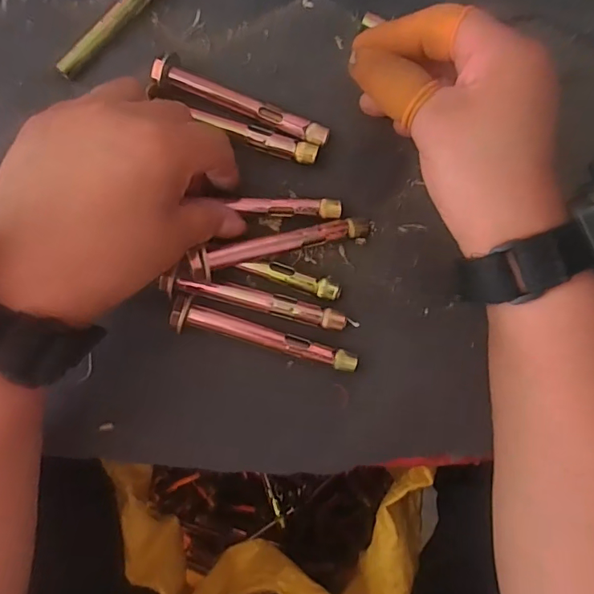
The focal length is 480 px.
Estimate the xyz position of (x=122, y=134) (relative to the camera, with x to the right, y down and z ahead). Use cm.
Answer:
(-6.9, -6.5, 19.2)

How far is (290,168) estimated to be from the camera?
0.28 metres

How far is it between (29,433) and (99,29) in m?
0.22

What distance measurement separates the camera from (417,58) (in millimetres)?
225

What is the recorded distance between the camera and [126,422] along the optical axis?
0.26 m

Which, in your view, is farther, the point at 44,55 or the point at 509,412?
the point at 44,55

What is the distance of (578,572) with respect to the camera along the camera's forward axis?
0.21 meters

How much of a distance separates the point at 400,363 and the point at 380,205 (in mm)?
95

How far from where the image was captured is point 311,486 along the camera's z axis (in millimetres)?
511

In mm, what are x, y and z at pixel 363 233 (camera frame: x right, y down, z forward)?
(39, -37, 280)

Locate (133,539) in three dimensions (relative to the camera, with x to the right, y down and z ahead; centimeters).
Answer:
(-12.0, 17.9, 35.4)

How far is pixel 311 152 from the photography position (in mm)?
274

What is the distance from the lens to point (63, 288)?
18.3 centimetres

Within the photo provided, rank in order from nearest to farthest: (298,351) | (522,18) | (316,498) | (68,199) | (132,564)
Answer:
(68,199), (298,351), (522,18), (132,564), (316,498)

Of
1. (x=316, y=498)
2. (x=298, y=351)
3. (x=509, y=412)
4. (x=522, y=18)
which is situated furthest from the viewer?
(x=316, y=498)

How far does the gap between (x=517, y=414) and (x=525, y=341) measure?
1.76 inches

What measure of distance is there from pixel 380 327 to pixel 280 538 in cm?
33.9

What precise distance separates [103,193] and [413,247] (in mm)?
173

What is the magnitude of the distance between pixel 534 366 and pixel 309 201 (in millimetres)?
145

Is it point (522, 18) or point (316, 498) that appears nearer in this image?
point (522, 18)

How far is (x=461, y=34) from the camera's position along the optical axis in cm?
20.3

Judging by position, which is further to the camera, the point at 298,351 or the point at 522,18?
the point at 522,18

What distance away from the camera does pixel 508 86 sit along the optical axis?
0.19 m
